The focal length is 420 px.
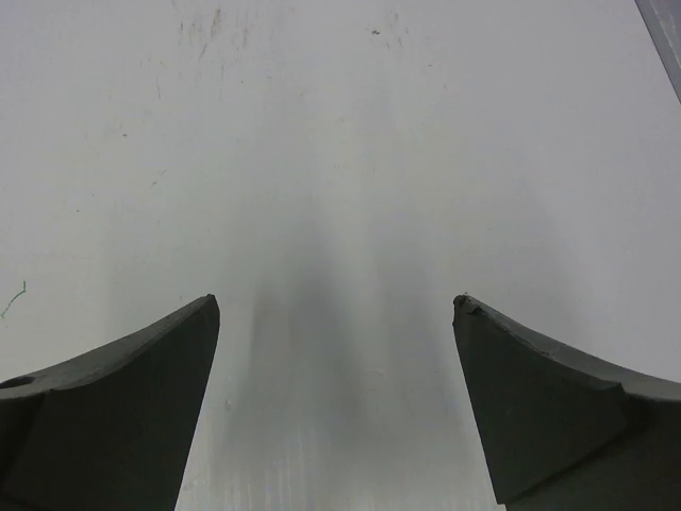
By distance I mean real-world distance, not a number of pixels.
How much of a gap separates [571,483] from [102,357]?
0.323ft

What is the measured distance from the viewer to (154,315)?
18.3 cm

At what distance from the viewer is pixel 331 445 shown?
0.172 m

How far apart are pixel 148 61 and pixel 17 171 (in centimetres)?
8.8

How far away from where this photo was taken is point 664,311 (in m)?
0.206

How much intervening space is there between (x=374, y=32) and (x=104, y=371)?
239mm

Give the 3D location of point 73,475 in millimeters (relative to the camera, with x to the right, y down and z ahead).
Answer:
(-45, 37, 70)

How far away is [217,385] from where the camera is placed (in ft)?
0.577

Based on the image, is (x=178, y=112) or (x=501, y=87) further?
(x=501, y=87)

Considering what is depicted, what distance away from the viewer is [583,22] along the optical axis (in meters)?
0.268

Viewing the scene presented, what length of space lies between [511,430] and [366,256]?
0.370 feet

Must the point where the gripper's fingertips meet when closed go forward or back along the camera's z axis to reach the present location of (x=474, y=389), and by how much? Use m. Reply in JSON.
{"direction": "back", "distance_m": 0.022}

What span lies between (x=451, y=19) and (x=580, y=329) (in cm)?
19.8

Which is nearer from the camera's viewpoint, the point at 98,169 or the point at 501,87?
the point at 98,169

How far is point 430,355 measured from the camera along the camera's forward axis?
0.618 feet

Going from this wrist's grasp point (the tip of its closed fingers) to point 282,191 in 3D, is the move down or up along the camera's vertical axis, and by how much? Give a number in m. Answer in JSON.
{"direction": "up", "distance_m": 0.050}

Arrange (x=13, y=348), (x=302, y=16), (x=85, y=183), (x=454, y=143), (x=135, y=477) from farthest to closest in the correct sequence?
(x=302, y=16) → (x=454, y=143) → (x=85, y=183) → (x=13, y=348) → (x=135, y=477)

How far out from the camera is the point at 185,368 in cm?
11.8

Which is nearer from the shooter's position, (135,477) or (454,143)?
(135,477)

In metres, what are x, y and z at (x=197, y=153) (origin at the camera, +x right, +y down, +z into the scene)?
(-0.073, -0.053, 0.211)

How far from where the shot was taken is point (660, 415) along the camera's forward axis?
0.055 metres

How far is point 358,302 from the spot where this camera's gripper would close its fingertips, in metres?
0.045

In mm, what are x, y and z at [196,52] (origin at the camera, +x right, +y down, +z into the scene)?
(-81, -115, 232)

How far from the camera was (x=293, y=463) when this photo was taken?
169 mm

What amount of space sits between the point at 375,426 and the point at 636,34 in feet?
0.973

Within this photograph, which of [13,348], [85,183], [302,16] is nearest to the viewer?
[13,348]

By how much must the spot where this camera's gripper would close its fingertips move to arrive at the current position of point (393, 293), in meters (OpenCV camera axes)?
(0.027, 0.000, 0.047)
